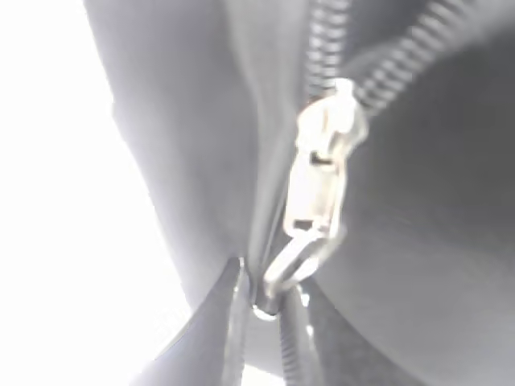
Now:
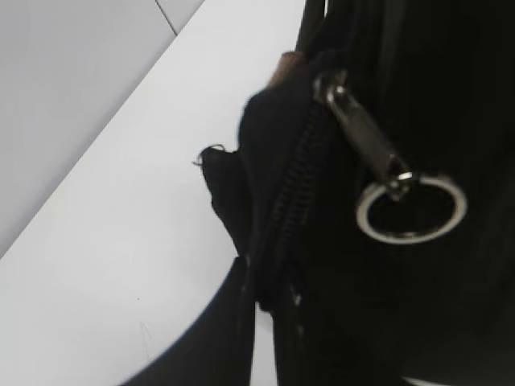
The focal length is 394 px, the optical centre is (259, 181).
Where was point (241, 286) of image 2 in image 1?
on the gripper
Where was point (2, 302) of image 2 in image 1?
out of view
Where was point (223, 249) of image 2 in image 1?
out of view
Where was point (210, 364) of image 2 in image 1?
on the gripper
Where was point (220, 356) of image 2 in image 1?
on the gripper
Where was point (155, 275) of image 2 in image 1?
out of view
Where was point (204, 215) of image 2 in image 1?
out of view
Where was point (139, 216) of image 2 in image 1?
out of view
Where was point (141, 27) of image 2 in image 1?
out of view
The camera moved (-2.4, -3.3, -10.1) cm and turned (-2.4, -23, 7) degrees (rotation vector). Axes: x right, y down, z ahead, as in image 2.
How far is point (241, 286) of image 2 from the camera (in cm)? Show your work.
Same point in image 1: it moves with the camera, so can't triangulate
Depth by eye: about 9.6 cm
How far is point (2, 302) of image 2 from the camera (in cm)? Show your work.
Same point in image 1: out of view, so can't triangulate
Depth by eye: about 34.3 cm
